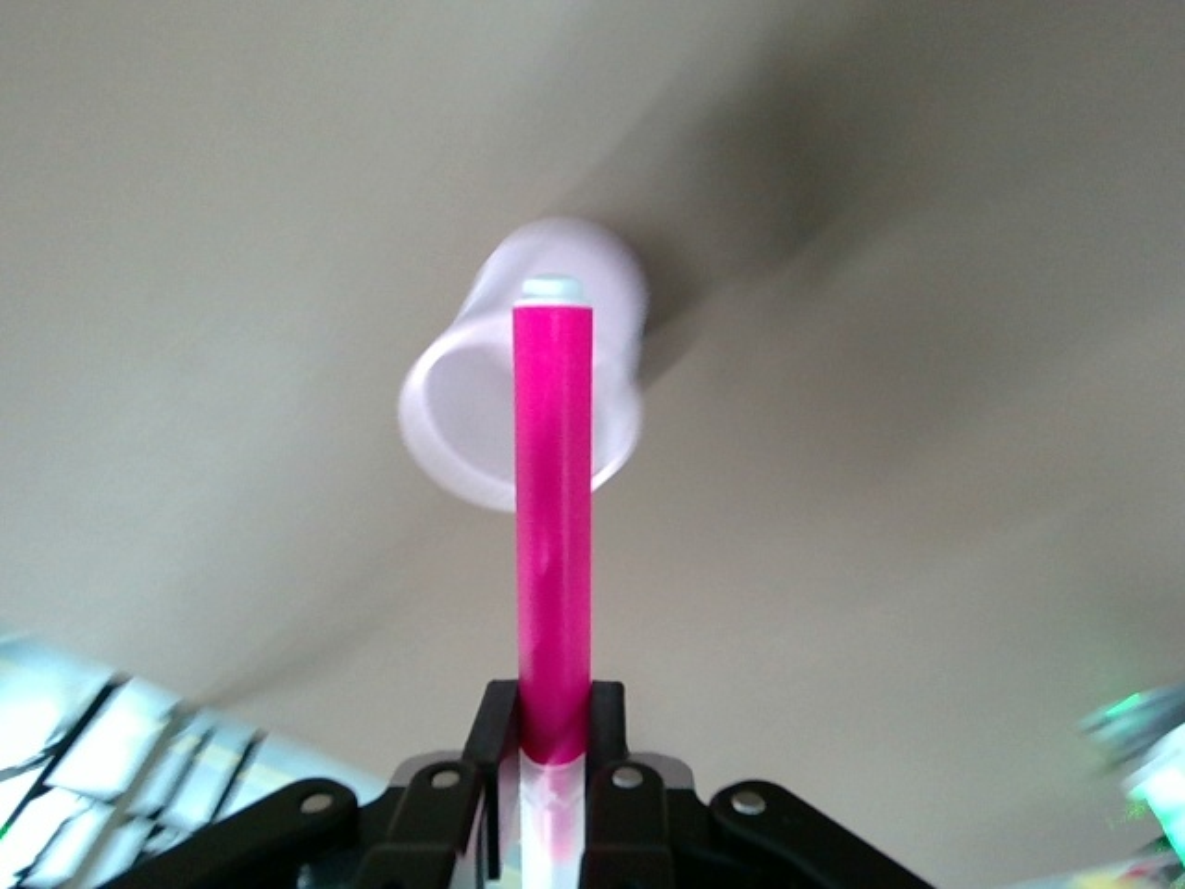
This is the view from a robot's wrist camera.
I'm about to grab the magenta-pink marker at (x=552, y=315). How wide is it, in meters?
about 0.013 m
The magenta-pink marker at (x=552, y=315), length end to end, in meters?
about 0.093 m
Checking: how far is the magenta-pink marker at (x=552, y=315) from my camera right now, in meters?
about 0.116 m
